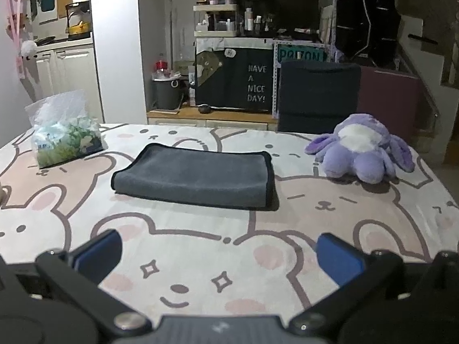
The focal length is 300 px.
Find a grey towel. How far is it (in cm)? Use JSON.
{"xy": [219, 184], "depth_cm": 54.9}
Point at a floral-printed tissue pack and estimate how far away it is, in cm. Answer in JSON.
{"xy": [65, 133], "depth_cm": 64.4}
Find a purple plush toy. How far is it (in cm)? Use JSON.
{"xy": [361, 146], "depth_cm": 56.8}
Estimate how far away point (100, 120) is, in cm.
257.2
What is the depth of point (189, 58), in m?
2.610
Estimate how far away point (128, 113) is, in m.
2.458
